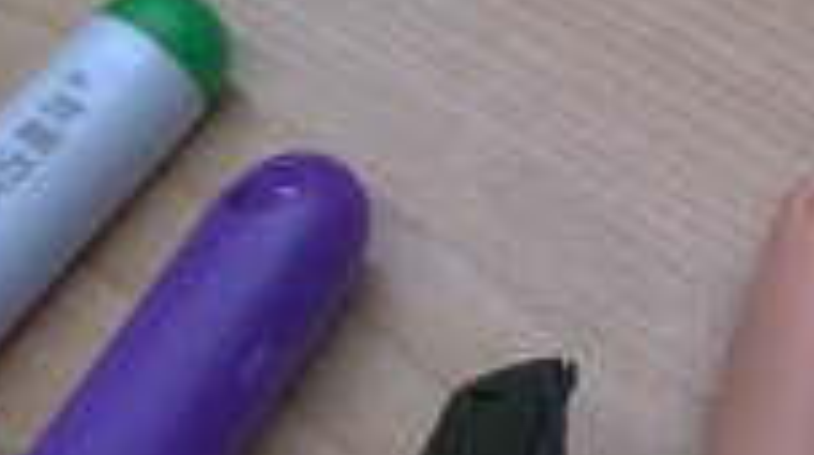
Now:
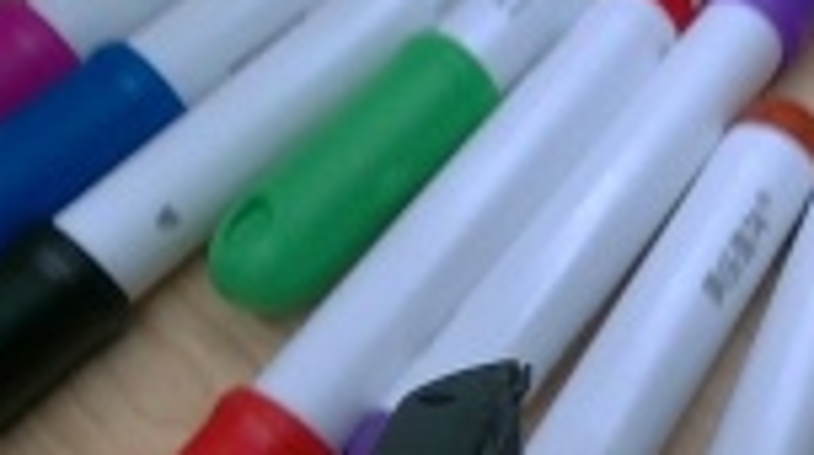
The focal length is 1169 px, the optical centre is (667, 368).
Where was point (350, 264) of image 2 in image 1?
out of view
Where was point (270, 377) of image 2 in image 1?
out of view
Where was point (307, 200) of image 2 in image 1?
out of view
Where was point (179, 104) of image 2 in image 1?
out of view
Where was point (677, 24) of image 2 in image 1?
out of view
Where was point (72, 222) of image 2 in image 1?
out of view
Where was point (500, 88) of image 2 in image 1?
out of view
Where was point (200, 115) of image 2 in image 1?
out of view
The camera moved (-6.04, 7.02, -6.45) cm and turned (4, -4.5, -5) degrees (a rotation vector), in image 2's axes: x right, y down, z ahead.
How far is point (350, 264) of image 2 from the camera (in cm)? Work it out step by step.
In image 1: out of view, so can't triangulate
Depth ≈ 15.6 cm
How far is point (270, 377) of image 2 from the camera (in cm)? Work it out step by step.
In image 1: out of view, so can't triangulate
Depth ≈ 14.2 cm
